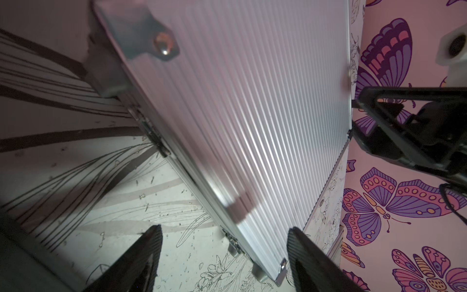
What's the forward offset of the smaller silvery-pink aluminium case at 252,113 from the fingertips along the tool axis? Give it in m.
0.028m
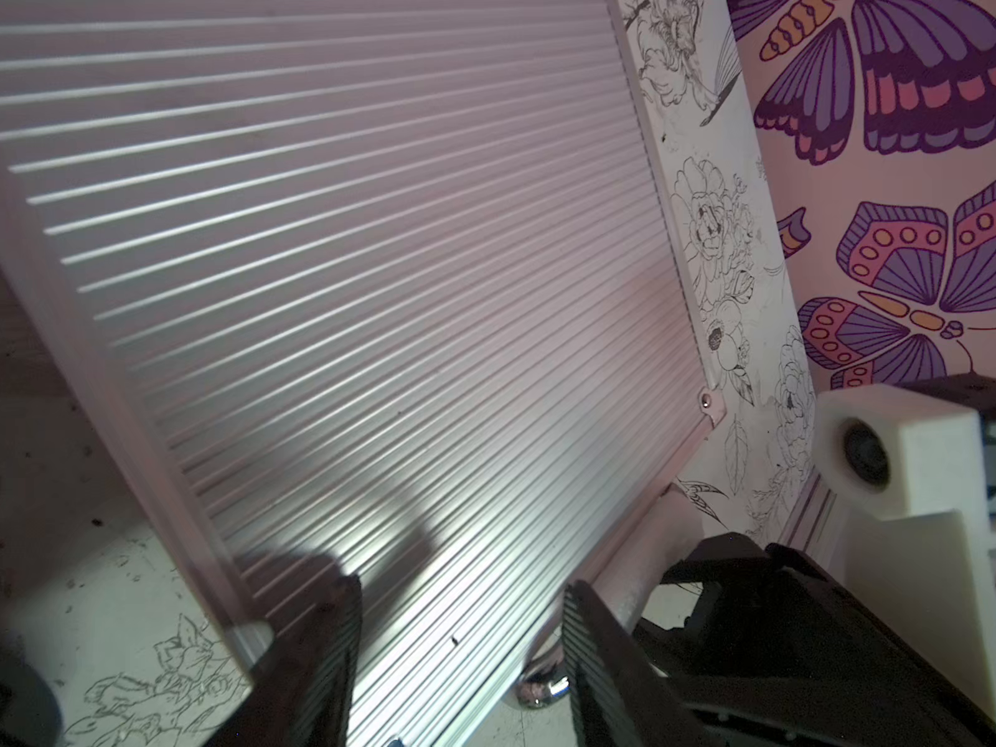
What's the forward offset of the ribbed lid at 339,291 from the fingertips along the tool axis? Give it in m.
0.033m
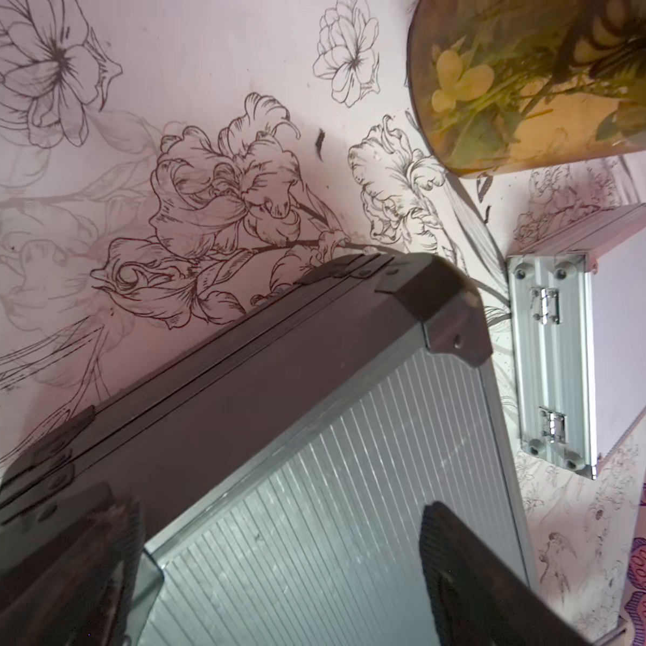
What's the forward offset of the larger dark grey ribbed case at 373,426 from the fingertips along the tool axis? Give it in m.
0.043m
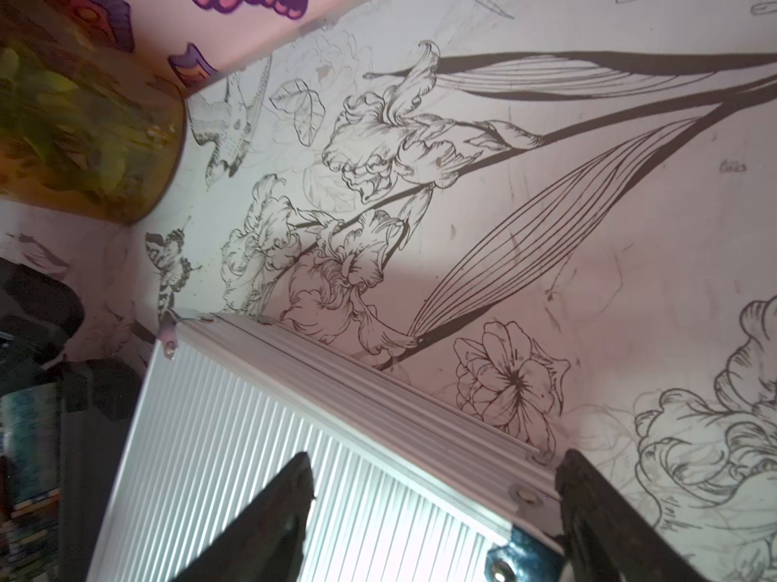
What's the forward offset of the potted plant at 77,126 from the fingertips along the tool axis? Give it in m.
0.218m
